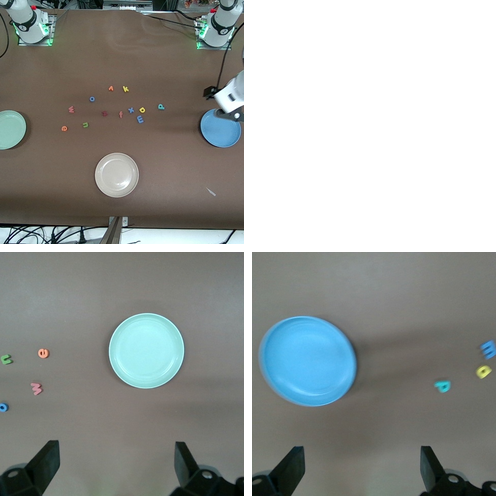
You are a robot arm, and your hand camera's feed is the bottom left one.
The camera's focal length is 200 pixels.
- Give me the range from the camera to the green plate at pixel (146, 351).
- 534 mm.
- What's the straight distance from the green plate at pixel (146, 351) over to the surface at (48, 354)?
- 269 mm.
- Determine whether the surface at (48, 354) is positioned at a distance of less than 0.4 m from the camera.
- No.
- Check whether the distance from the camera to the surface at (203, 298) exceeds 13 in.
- Yes.
